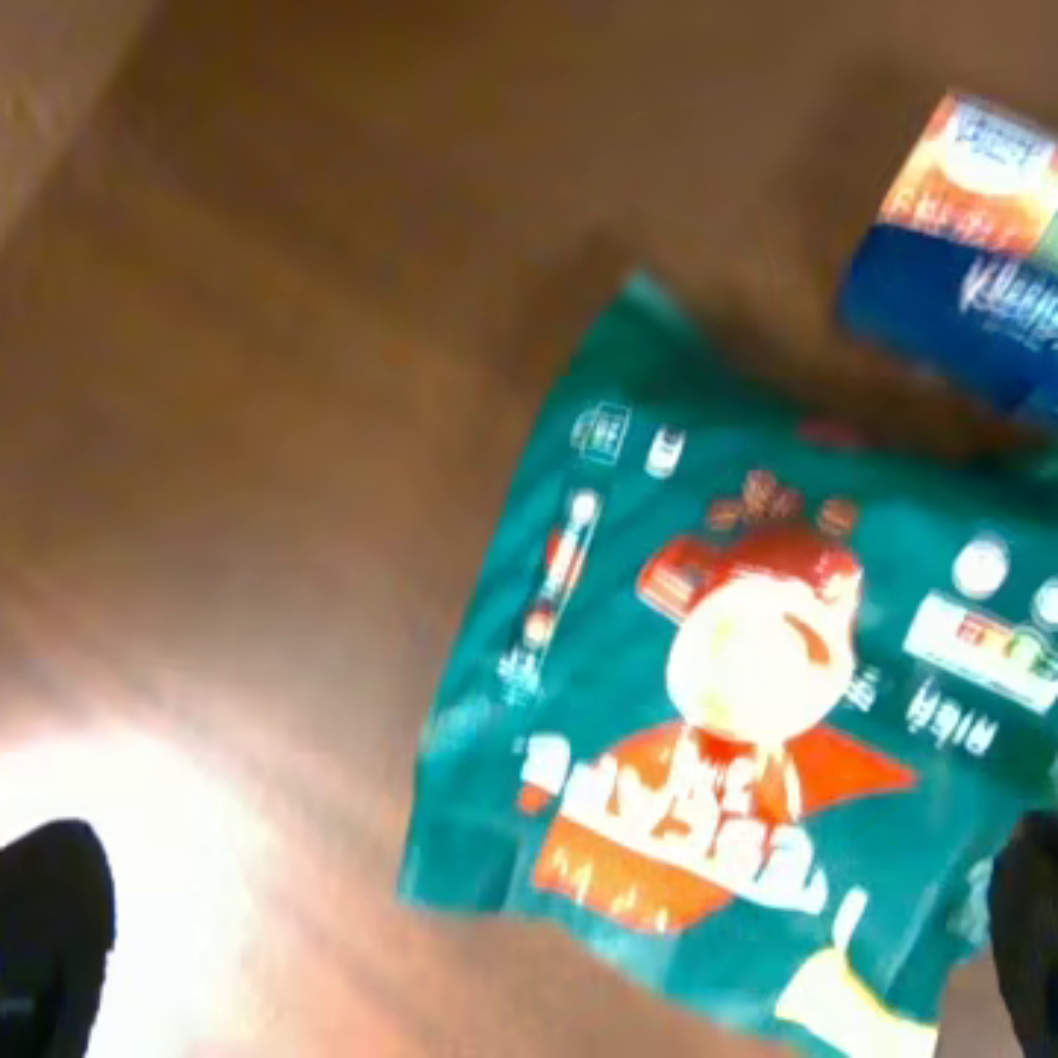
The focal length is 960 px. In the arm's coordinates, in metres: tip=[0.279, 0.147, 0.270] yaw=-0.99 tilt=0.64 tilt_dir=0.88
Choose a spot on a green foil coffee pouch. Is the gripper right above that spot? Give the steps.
Green foil coffee pouch: at (783, 662)
Going straight down, the gripper lands at: (709, 738)
Offset right in the picture ≈ 0.023 m
Offset up in the picture ≈ 0.023 m
Picture right, in the arm's axes = (cos(yaw), sin(yaw)) = (cos(-0.99), sin(-0.99)) = (0.549, -0.836)
Picture up, in the arm's axes = (-sin(yaw), cos(yaw)) = (0.836, 0.549)
Move = offset right · picture right + offset up · picture up = 0.023 · (0.549, -0.836) + 0.023 · (0.836, 0.549) = (0.032, -0.007) m
New position = tip + move = (0.279, 0.147) + (0.032, -0.007) = (0.311, 0.140) m
Distance to move = √(0.032² + (-0.007)²) = 0.033 m
Lined up (within 0.02 m)? 0.033 ≥ 0.02, so no
